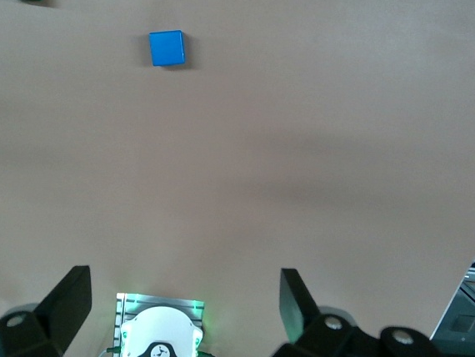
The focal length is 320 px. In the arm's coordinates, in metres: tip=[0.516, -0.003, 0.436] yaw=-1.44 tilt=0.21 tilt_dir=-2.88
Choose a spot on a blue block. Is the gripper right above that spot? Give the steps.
Blue block: at (167, 44)
Spot straight below the gripper: (194, 114)
Offset right in the image ≈ -0.040 m
Offset up in the image ≈ 0.119 m
Image right, in the arm's axes = (cos(yaw), sin(yaw)) = (cos(-1.44), sin(-1.44)) = (0.130, -0.991)
Image up, in the arm's axes = (-sin(yaw), cos(yaw)) = (0.991, 0.130)
Move = offset right × image right + offset up × image up = -0.040 × (0.130, -0.991) + 0.119 × (0.991, 0.130) = (0.113, 0.055) m
Target = tip + move = (0.516, -0.003) + (0.113, 0.055) = (0.629, 0.052) m
Length of the move = √(0.113² + 0.055²) = 0.126 m
Lined up (within 0.02 m)? 0.126 ≥ 0.02, so no
